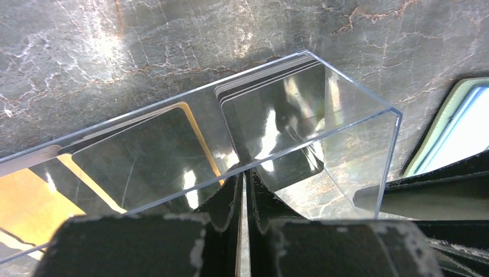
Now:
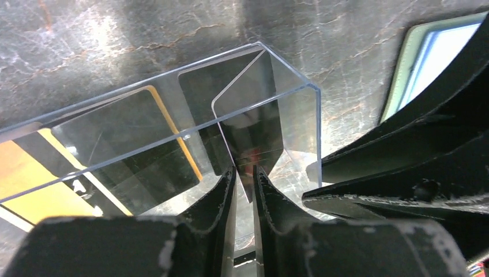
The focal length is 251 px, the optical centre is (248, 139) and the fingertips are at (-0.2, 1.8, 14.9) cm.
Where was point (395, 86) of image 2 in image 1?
[432, 132]
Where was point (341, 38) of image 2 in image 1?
[397, 82]
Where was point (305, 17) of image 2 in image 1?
[371, 59]
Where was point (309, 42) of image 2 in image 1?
[368, 83]
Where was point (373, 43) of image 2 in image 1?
[422, 90]
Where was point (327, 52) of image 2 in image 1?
[381, 95]
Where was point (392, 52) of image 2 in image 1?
[436, 100]
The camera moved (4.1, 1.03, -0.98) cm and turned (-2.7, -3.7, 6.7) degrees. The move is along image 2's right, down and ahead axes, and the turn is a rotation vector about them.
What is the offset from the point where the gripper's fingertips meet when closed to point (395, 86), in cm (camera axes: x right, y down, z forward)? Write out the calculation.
Match in image 1: (432, 132)
Lens distortion: small
Without the rotation = (432, 132) rotated by (2.7, 3.7, -6.7) degrees = (456, 96)
Disparity in x = 456 - 395 = 61 px
Pixels from centre = 456 - 248 = 208 px
Depth = (focal length * move right - pixels from centre * move ahead) / disparity = (251 * 4.1 - 208 * (-0.98)) / 61 = (1029.1 - (-203.84)) / 61 = 1232.94 / 61 = 20.2 cm
Right of the camera: about 11.9 cm
Down from the camera: about -4.4 cm
Offset = (right, down, depth) - fingertips = (11.9, -4.4, 20.2) - (-0.2, 1.8, 14.9) = (12.1, -6.2, 5.3) cm
Between the fingers? no
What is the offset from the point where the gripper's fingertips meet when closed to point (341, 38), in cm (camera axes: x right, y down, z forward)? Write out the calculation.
Match in image 1: (397, 82)
Lens distortion: small
Without the rotation = (397, 82) rotated by (2.7, 3.7, -6.7) degrees = (413, 48)
Disparity in x = 413 - 341 = 72 px
Pixels from centre = 413 - 248 = 165 px
Depth = (focal length * move right - pixels from centre * move ahead) / disparity = (251 * 4.1 - 165 * (-0.98)) / 72 = (1029.1 - (-161.7)) / 72 = 1190.8 / 72 = 16.5 cm
Right of the camera = (x - centre x) * depth / focal length = (341 - 248) * 16.5 / 251 = 6.1 cm
Down from the camera = (y - centre y) * depth / focal length = (38 - 139) * 16.5 / 251 = -6.6 cm
Offset = (right, down, depth) - fingertips = (6.1, -6.6, 16.5) - (-0.2, 1.8, 14.9) = (6.3, -8.4, 1.6) cm
Between the fingers? no
